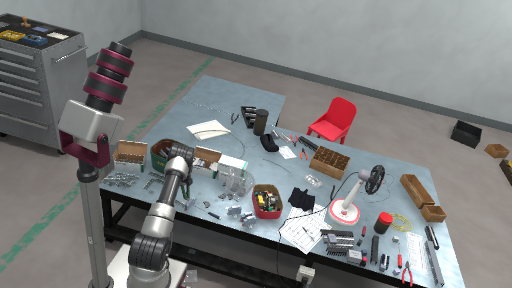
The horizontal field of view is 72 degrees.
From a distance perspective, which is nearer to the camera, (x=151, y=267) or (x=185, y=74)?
(x=151, y=267)

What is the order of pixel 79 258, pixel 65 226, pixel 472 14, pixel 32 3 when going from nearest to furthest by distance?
pixel 79 258 → pixel 65 226 → pixel 32 3 → pixel 472 14

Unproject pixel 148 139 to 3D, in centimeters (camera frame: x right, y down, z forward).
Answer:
(-78.6, -3.3, 255.9)

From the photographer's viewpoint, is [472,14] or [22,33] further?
[472,14]

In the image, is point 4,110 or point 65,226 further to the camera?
point 4,110

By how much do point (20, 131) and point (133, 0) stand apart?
288.4 cm

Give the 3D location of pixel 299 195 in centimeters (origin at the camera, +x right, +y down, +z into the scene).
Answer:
(29.1, 34.5, 234.1)

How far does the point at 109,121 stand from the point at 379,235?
5.916ft

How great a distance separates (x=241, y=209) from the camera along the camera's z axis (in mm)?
2090

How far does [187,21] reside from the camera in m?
5.18

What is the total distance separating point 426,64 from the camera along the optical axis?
4.73 m

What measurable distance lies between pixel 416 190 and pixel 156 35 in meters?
4.40

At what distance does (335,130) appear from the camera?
354.0cm

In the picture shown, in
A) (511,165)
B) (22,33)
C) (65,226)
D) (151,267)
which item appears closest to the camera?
(151,267)

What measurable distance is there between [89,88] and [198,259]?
5.197 ft

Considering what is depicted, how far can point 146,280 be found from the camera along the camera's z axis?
1.26 m

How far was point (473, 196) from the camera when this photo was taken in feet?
11.60

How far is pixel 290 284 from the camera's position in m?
2.19

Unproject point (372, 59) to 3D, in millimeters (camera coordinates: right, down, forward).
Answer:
(1618, -1174, 4859)

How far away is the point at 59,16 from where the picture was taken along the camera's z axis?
368.1 centimetres

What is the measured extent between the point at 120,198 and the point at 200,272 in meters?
0.72

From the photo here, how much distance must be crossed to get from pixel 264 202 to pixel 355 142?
214.5cm

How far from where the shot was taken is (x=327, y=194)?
7.876ft
